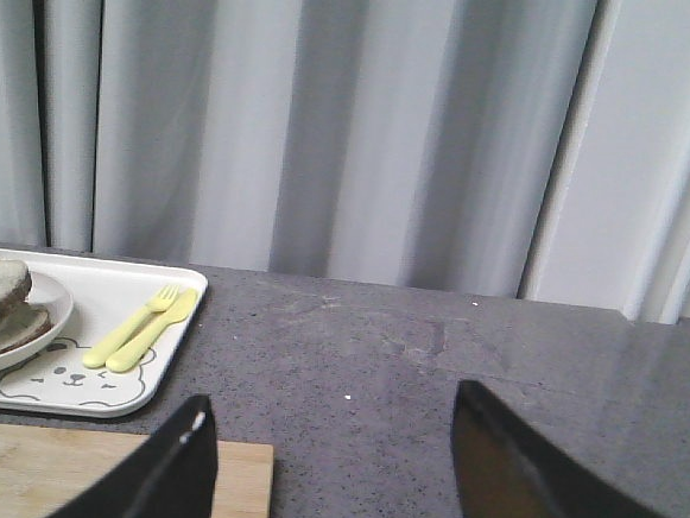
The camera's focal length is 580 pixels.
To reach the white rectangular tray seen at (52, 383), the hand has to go left.
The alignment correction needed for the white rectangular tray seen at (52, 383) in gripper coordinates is 0.230 meters left and 0.184 meters down.
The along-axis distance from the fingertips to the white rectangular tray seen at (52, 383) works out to 0.320 meters.
